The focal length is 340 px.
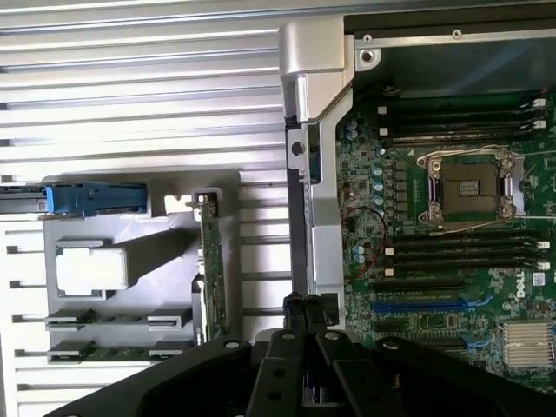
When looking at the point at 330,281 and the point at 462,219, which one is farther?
the point at 462,219

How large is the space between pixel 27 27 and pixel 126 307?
12.93 inches

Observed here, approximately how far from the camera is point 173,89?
36.5cm

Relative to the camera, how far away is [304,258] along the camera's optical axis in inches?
13.76

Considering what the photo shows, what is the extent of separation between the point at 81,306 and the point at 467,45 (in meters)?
0.422

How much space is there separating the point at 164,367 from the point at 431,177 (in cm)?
31.4

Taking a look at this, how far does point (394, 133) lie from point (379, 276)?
14.4 cm

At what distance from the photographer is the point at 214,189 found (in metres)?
0.324

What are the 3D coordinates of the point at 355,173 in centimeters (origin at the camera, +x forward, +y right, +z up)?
(34.2, 7.8, 3.9)

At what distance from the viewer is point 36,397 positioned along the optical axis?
1.271 ft

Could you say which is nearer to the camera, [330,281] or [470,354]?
[330,281]

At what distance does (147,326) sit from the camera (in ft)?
1.181

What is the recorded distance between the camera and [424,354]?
0.321ft

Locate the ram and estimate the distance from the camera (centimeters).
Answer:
(116, 354), 36.5 centimeters

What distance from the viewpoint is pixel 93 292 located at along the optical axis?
0.362m

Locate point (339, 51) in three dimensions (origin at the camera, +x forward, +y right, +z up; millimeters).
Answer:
(192, 35, 91)

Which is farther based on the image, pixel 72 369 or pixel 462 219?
pixel 72 369

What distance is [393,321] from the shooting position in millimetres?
347
